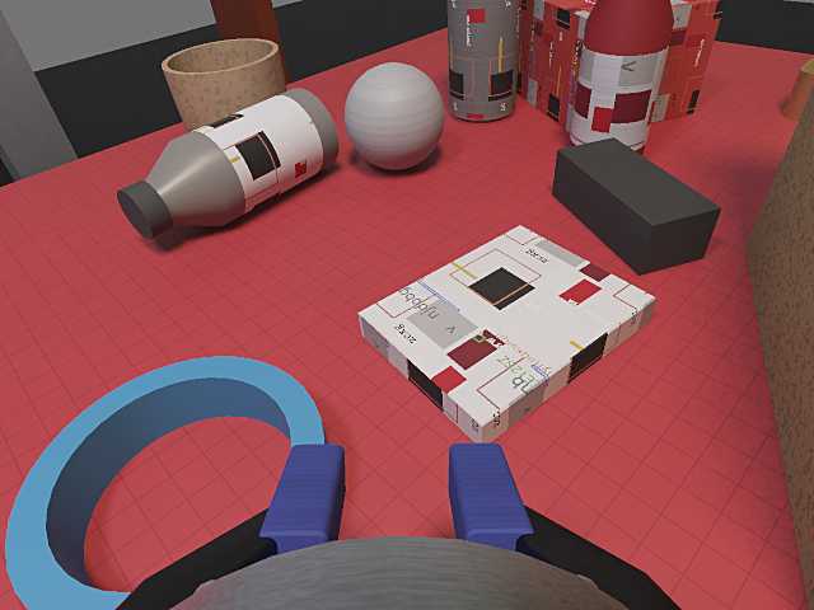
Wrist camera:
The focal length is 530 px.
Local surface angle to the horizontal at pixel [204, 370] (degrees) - 0 deg
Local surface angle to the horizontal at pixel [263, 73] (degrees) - 89 deg
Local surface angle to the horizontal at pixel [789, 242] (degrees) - 90 deg
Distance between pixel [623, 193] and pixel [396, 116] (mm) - 141 millimeters
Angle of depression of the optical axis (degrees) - 41 deg
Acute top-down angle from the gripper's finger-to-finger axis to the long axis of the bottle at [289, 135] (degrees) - 50 deg
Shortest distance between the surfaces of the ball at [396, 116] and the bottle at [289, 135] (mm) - 6 millimeters
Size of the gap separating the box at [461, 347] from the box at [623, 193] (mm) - 25 millimeters
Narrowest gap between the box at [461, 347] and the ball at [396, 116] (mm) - 97 millimeters
